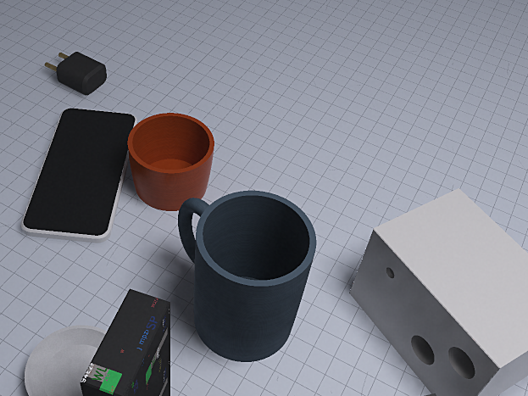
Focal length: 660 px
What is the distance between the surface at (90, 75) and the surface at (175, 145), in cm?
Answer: approximately 11 centimeters
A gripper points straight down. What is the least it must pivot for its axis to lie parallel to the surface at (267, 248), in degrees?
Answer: approximately 1°
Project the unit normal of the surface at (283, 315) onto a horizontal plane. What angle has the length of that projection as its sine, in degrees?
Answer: approximately 89°
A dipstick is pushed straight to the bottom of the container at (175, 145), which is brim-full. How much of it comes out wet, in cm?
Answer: approximately 5 centimeters
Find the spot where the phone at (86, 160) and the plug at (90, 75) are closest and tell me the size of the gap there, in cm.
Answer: approximately 2 centimeters
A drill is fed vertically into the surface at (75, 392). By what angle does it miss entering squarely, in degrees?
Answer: approximately 0°
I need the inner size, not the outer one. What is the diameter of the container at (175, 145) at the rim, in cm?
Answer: approximately 6 centimeters
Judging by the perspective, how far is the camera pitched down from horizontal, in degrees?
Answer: approximately 48°
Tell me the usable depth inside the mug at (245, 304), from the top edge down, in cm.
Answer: approximately 9 centimeters
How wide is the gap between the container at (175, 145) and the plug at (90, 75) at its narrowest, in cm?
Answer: approximately 10 centimeters
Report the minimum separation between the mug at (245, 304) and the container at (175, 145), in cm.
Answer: approximately 4 centimeters
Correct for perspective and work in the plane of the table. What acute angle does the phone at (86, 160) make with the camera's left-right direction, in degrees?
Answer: approximately 88°
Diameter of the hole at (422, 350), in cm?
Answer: approximately 2 centimeters
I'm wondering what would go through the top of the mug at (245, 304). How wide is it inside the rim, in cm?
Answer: approximately 6 centimeters
